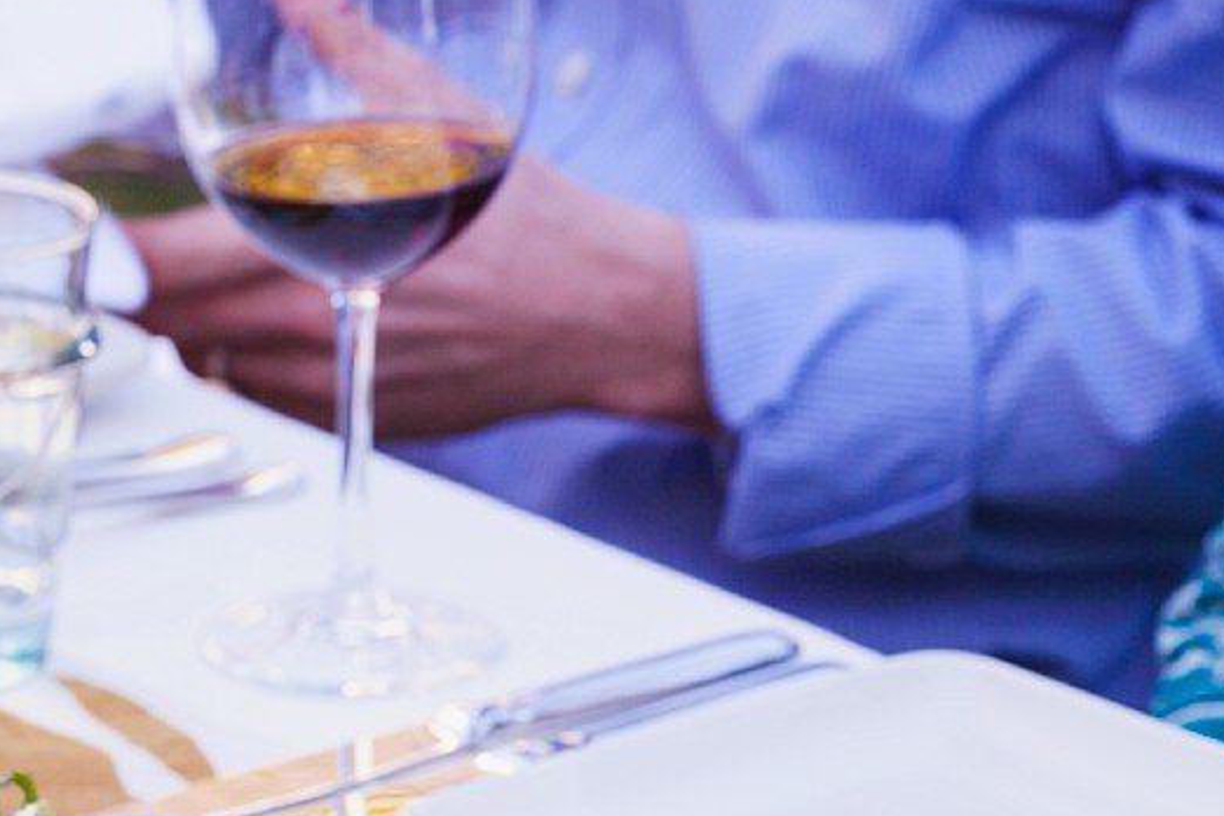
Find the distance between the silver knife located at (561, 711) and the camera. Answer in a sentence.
Seen from the camera, the silver knife located at (561, 711) lies at a depth of 120 centimeters.
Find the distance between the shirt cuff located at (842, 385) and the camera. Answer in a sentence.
Seen from the camera, the shirt cuff located at (842, 385) lies at a depth of 161 centimeters.
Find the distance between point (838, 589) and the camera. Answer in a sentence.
Seen from the camera, point (838, 589) lies at a depth of 168 centimeters.
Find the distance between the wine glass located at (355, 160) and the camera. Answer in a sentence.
Seen from the camera, the wine glass located at (355, 160) lies at a depth of 125 centimeters.
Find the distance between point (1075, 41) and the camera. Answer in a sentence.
Seen from the camera, point (1075, 41) lies at a depth of 166 centimeters.
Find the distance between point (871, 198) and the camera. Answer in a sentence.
Seen from the camera, point (871, 198) lies at a depth of 168 centimeters.
